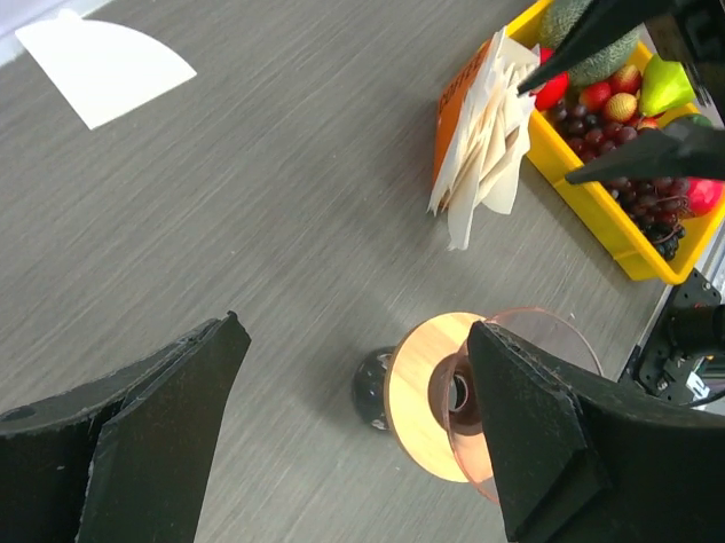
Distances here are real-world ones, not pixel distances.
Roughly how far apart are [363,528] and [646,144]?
0.393 meters

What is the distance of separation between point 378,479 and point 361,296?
180 mm

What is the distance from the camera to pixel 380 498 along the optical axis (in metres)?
0.429

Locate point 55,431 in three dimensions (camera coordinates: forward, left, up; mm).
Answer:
(61, 42, -22)

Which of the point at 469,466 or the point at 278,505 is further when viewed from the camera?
the point at 278,505

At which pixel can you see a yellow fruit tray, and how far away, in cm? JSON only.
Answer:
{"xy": [615, 221], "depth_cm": 53.2}

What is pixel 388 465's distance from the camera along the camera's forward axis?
1.439 ft

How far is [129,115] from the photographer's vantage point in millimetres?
434

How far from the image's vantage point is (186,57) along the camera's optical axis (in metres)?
0.465

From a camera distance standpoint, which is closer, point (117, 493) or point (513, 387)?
point (117, 493)

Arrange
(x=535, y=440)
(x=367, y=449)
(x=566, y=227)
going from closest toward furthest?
(x=535, y=440) < (x=367, y=449) < (x=566, y=227)

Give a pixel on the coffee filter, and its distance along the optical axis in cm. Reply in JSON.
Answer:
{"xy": [105, 67], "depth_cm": 43.6}

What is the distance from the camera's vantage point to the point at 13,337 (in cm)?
36.5

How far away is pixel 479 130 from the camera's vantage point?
0.415 meters

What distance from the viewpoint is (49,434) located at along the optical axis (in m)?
0.059

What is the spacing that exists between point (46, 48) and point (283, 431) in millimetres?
423

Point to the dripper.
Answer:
(455, 393)

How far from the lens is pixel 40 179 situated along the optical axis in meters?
0.397

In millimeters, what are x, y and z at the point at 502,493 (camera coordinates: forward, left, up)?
(118, -37, -59)

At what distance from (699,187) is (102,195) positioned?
69.2 cm
